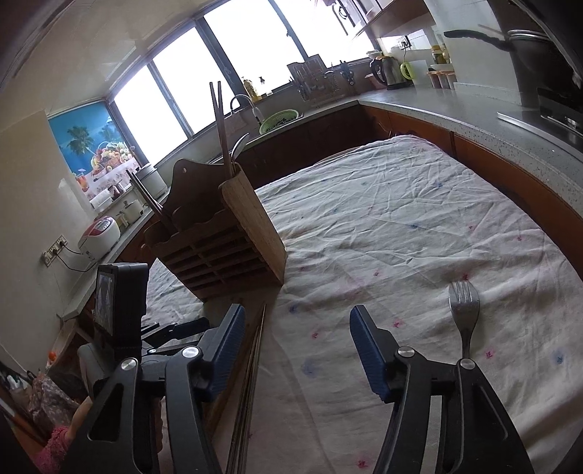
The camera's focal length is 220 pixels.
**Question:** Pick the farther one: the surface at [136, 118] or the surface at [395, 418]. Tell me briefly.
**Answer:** The surface at [136, 118] is deeper.

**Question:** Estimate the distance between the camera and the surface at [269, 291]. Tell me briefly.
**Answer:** Roughly 0.273 metres from the viewpoint.

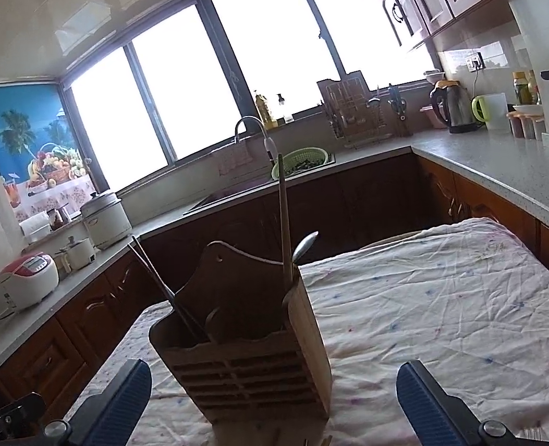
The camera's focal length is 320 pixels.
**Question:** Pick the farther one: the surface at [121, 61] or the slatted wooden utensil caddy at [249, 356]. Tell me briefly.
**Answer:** The surface at [121, 61] is deeper.

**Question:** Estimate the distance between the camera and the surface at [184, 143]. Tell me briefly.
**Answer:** Roughly 2.250 metres from the viewpoint.

